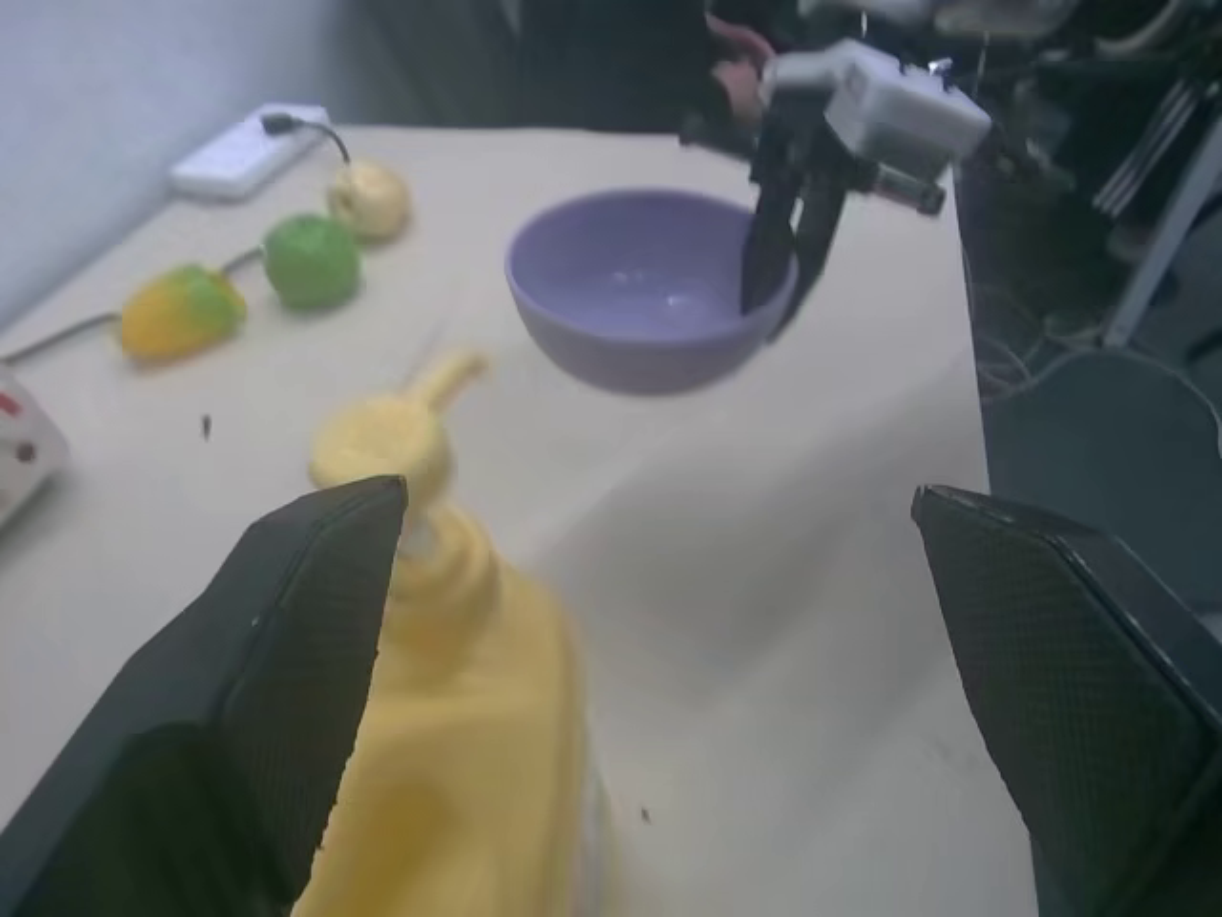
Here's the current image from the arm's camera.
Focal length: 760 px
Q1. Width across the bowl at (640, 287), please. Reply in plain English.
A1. roughly 117 mm

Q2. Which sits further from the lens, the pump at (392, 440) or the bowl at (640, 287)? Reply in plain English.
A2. the bowl

